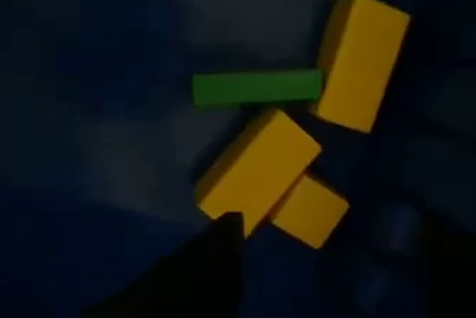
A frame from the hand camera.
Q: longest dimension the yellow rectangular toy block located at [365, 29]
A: Roughly 5.8 centimetres.
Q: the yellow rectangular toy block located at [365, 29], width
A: Roughly 3.5 centimetres.
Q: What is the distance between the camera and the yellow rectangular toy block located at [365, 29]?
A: Roughly 20.9 centimetres.
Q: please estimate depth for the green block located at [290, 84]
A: Roughly 20.6 centimetres.
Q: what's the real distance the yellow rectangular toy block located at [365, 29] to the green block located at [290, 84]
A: Roughly 4.3 centimetres.
